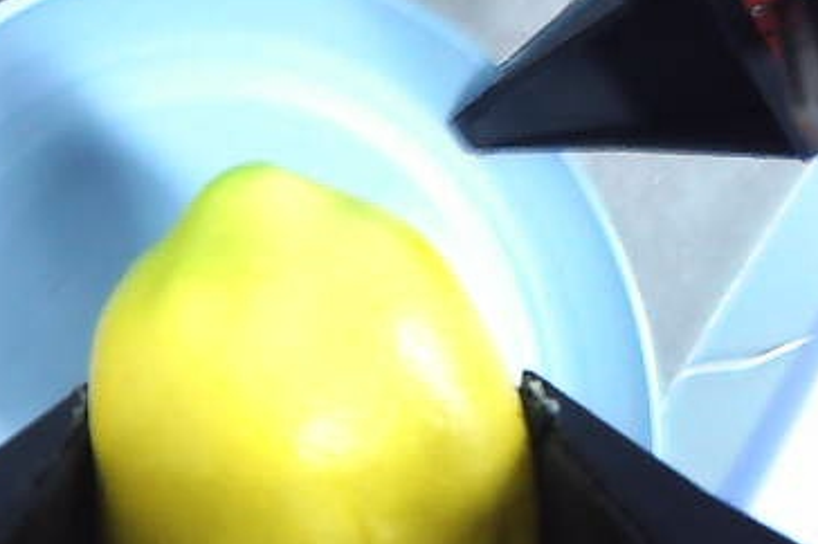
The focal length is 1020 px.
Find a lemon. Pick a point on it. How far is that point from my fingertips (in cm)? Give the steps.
Where the fingertips would meet: pixel (315, 409), depth ≈ 13.3 cm
Lemon: pixel (306, 421), depth ≈ 10.4 cm
Ahead = object depth − fingertip depth = 10.4 − 13.3 = -2.9 cm
Right of the fingertips ≈ -0.1 cm
Down from the fingertips ≈ -0.5 cm
Straight-line distance = √(ahead² + right² + down²) = √((-2.9)² + (-0.1)² + (-0.5)²) = 2.9 cm
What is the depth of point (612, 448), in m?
0.107
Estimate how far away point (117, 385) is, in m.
0.114
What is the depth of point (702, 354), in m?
0.385
